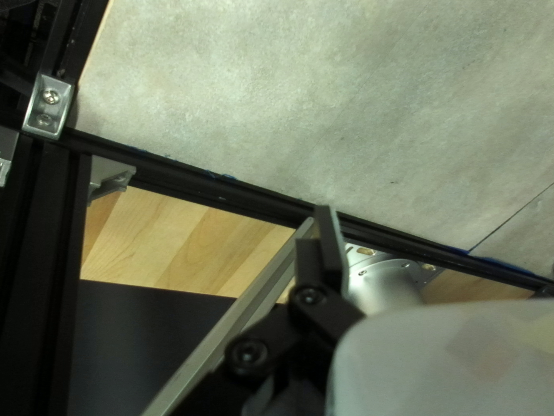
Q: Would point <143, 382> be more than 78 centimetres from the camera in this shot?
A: No.
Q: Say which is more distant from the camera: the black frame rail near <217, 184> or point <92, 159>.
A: The black frame rail near <217, 184>.
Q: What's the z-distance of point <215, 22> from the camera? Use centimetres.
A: 24.0 centimetres.
